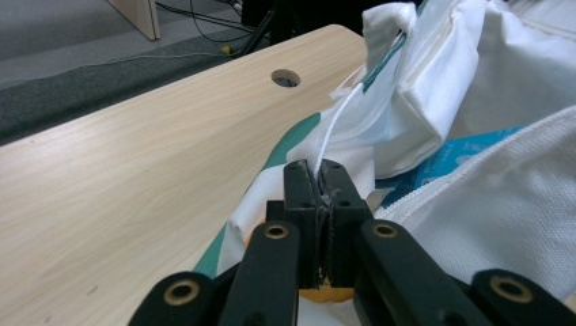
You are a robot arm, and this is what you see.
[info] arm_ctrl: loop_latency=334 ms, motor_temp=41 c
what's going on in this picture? a black gripper is pinching the edge of a white fabric bag that's sitting on a light wooden table.
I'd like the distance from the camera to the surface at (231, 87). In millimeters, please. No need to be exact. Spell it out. four hundred forty-seven millimetres
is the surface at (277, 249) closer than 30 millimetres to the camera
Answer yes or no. no
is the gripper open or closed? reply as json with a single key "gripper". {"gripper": "closed"}
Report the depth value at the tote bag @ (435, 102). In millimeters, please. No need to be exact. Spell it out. one hundred sixty-six millimetres
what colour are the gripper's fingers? the gripper's fingers are black.
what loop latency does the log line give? the loop latency is 334 ms.
